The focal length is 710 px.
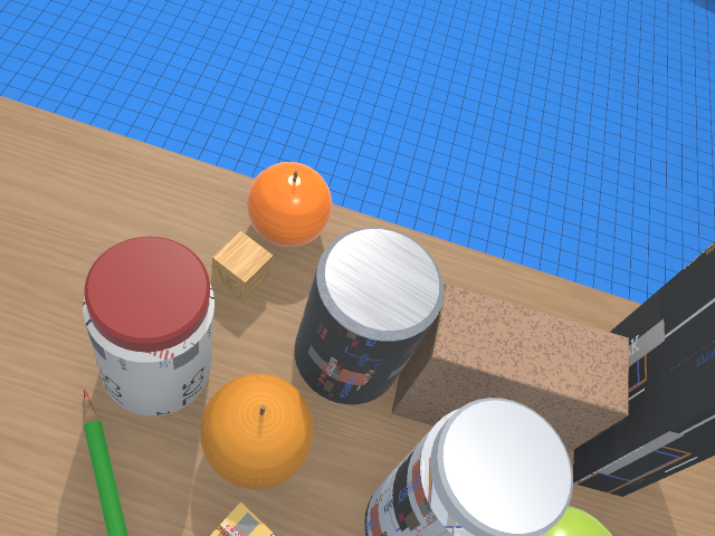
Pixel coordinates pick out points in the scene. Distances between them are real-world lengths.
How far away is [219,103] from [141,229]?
92.9cm

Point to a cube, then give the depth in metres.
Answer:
(241,266), 0.478 metres

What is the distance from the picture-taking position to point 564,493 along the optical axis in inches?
12.41

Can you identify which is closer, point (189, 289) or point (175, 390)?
point (189, 289)

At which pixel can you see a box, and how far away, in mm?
(704, 365), 369 mm

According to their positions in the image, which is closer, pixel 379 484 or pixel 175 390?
pixel 175 390

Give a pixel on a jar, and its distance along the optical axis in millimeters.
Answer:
[150,324], 356 millimeters

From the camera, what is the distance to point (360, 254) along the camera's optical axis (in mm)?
405

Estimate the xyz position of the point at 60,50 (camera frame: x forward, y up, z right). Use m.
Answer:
(1.372, 0.427, -0.583)

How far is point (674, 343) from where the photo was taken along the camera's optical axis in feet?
1.320

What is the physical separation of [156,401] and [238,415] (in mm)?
58

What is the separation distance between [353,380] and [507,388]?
0.092 meters

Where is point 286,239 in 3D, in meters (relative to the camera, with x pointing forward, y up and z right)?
(0.497, 0.020, -0.050)

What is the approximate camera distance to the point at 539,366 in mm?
407

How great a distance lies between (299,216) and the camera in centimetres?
48.6

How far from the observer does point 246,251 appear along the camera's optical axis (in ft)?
1.590

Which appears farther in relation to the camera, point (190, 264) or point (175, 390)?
point (175, 390)

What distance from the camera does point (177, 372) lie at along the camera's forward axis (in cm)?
39.0

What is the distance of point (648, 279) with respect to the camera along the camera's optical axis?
137.1 cm

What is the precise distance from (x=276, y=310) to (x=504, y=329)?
166 millimetres
